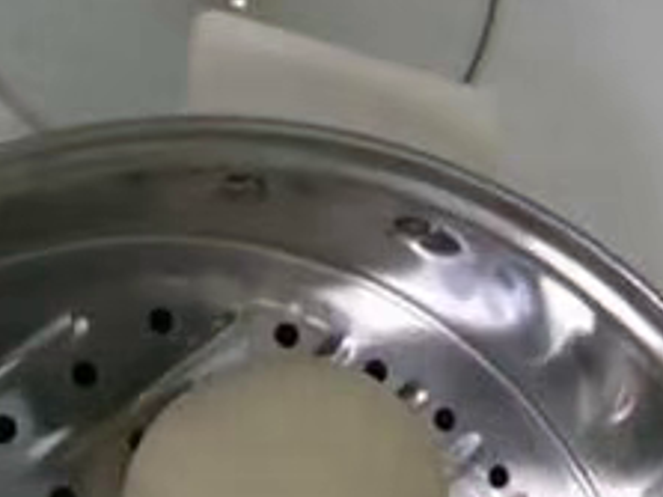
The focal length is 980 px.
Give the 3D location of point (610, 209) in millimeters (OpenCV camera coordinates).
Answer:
(136, -18, 494)

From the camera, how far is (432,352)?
27.7 cm

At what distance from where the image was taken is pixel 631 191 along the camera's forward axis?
502 mm

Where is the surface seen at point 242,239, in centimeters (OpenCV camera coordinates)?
(-2.5, -0.2, 26.7)

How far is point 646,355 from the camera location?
0.259 m

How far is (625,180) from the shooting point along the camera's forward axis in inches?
19.78

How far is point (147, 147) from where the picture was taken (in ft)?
0.812

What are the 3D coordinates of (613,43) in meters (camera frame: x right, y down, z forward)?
(0.142, -0.103, 0.518)

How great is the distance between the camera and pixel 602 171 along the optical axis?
498 millimetres

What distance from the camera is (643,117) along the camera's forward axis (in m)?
0.515

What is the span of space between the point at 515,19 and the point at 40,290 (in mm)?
320

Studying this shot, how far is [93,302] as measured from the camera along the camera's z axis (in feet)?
0.851

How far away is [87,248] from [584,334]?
13.4 centimetres

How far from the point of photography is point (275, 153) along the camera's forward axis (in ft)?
0.835
